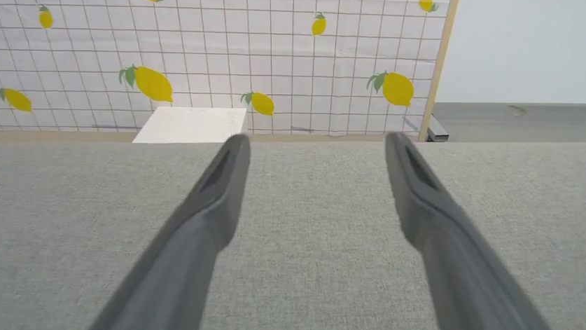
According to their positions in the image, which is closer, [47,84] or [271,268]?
[271,268]

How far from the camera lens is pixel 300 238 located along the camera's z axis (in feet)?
0.820

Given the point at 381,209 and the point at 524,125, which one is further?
the point at 524,125

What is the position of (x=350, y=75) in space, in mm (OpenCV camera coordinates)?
(139, -220, 819)

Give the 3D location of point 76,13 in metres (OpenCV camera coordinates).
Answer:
(-0.476, -0.330, 0.720)

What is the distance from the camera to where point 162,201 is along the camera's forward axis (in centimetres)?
28.1

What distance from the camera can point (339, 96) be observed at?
0.852 meters

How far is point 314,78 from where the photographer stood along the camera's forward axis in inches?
32.39

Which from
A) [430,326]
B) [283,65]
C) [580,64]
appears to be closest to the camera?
[430,326]

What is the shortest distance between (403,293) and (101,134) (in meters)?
0.922

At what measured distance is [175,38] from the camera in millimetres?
759

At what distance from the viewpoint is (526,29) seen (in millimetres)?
945

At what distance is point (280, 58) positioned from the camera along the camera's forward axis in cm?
79.2

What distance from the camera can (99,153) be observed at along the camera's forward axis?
340 mm

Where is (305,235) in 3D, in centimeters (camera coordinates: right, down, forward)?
(0.9, 4.9, 25.2)

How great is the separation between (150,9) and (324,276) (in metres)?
0.722

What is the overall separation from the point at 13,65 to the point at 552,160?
3.479ft

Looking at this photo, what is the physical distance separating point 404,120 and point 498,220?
26.21 inches

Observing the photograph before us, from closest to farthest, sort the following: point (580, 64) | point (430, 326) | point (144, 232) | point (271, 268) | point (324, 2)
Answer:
point (430, 326), point (271, 268), point (144, 232), point (324, 2), point (580, 64)

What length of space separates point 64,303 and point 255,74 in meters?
0.678

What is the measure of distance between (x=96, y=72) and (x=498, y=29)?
109.5cm

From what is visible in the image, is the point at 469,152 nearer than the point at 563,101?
Yes

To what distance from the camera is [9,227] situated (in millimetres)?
257
